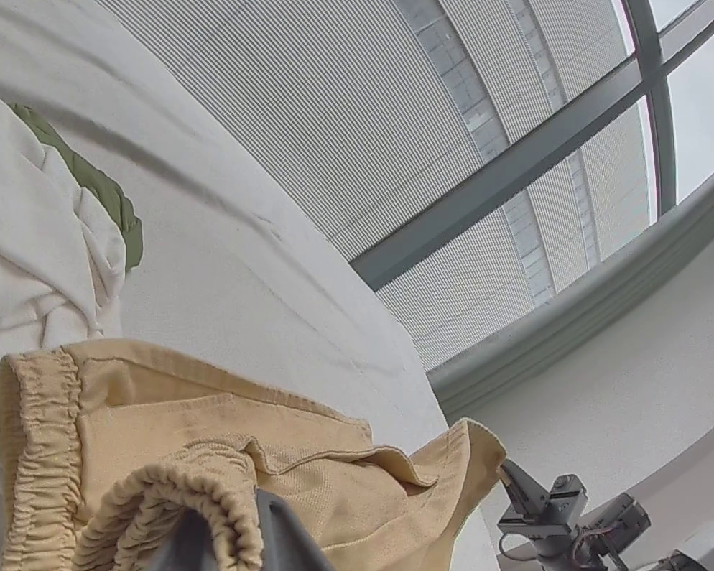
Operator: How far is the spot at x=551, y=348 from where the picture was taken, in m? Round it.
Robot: 2.0
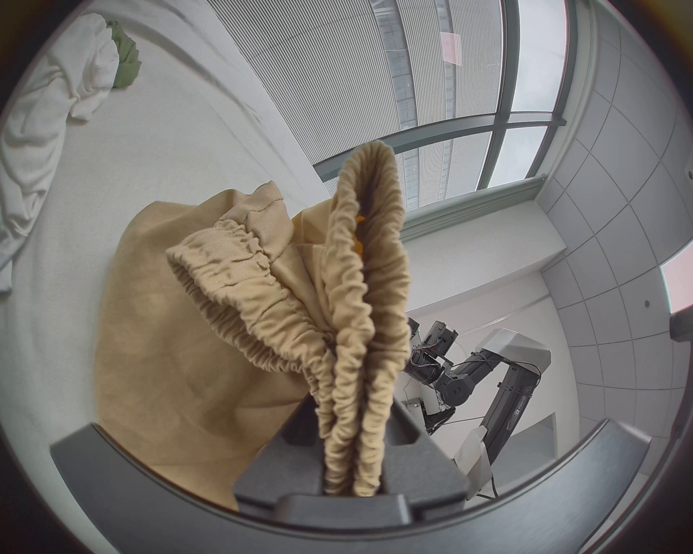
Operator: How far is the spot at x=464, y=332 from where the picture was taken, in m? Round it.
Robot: 2.2
